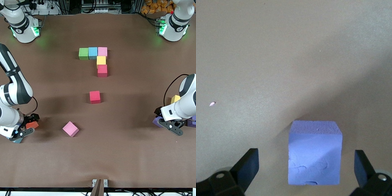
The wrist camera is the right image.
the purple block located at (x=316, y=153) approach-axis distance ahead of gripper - 0.017 meters
